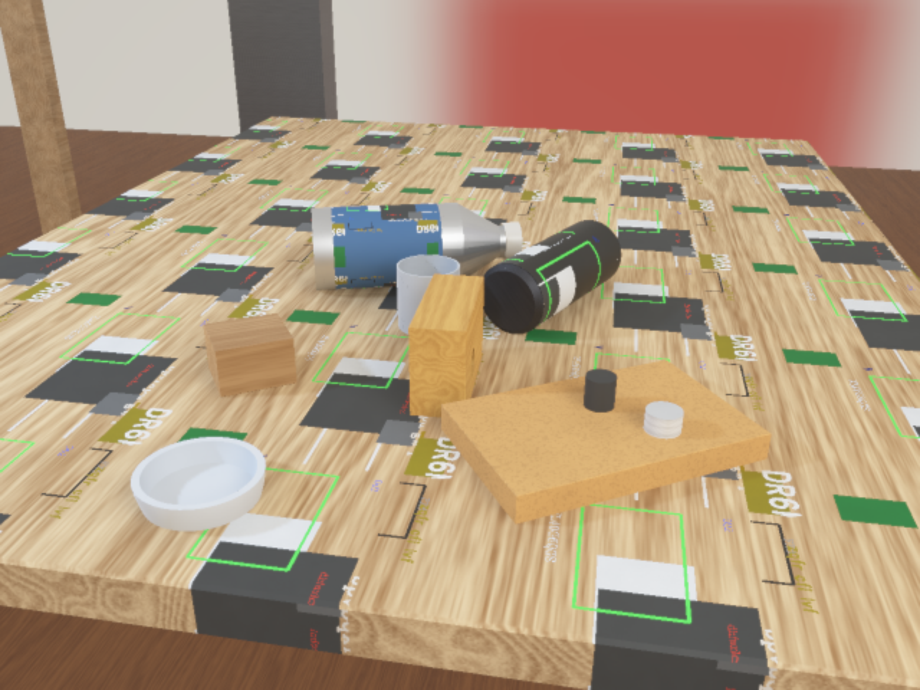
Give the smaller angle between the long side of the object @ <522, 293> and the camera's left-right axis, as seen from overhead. 55 deg.
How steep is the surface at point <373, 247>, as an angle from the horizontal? 73 deg.
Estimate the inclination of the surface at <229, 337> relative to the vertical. 90 deg.
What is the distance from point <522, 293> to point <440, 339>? 0.12 metres.
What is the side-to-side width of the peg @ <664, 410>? 0.02 metres.
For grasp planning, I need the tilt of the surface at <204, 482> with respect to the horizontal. 0 deg.
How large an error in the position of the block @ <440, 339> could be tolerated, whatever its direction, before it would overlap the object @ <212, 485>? 0.10 metres.
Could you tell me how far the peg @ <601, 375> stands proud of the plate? 0.02 metres.
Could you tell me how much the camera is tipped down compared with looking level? 25 deg.
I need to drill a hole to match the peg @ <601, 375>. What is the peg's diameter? 0.02 metres.
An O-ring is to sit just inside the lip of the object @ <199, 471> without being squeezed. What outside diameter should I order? 0.06 metres.
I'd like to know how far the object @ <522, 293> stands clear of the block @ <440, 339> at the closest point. 0.04 metres.
